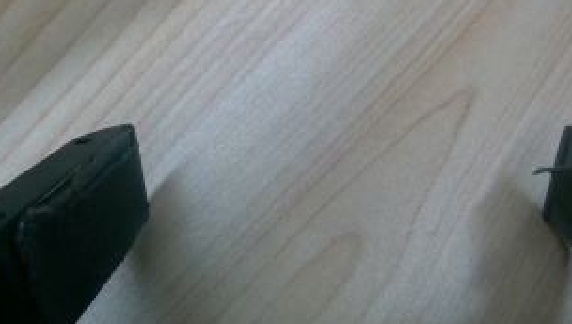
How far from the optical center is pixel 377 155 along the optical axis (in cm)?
9.9

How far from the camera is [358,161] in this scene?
0.099 meters

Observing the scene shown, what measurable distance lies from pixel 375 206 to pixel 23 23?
0.111 m

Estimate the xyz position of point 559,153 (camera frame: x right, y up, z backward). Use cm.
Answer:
(5.6, 0.2, -8.0)

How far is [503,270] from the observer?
0.088 metres

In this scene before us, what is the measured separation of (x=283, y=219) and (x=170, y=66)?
2.05 inches

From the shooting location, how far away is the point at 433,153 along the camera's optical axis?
0.098 meters

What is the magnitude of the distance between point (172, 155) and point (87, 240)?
0.036 metres

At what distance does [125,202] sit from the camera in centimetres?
8.1

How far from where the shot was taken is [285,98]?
0.106 metres

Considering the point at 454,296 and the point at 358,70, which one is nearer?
the point at 454,296

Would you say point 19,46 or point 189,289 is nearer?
point 189,289

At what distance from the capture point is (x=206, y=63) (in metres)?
0.111

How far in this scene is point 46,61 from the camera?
0.376 ft

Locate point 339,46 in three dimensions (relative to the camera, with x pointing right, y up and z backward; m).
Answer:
(0.015, 0.032, -0.111)

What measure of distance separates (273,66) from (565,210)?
7.6 cm

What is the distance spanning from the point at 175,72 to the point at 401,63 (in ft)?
0.200

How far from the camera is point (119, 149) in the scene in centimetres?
8.1

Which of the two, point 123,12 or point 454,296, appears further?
point 123,12

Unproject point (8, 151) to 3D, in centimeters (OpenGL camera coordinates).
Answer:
(-6.9, 0.3, -10.6)

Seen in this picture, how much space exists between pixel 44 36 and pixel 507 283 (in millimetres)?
135
